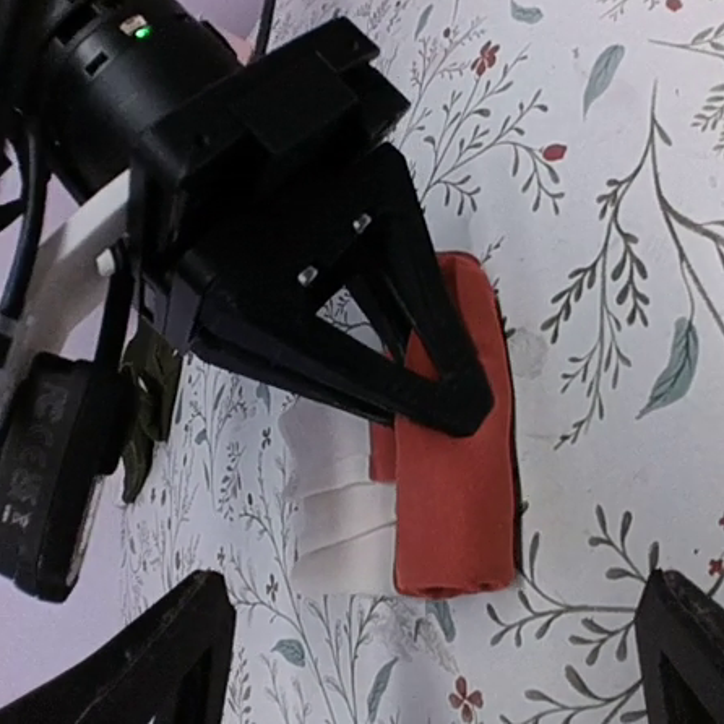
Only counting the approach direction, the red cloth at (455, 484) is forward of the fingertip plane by 0.05 metres.
